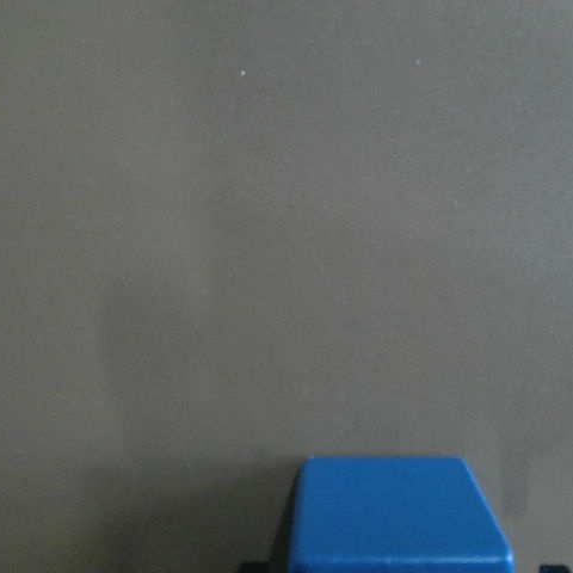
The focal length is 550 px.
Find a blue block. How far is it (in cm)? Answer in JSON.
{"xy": [369, 513], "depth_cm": 13.6}
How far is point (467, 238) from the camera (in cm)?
16.1
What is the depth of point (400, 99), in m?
0.155
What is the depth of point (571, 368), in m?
0.167
